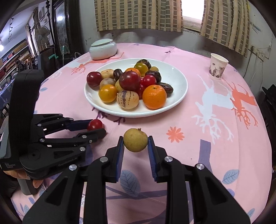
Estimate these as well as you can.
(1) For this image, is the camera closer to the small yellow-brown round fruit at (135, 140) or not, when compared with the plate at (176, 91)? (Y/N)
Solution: Y.
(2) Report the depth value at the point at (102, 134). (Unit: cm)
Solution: 17.1 cm.
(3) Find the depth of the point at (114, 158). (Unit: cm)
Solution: 8.1 cm.
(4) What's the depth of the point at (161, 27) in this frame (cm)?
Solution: 67.2 cm.
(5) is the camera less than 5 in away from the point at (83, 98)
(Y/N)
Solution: N.
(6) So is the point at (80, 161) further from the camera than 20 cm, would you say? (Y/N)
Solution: N.
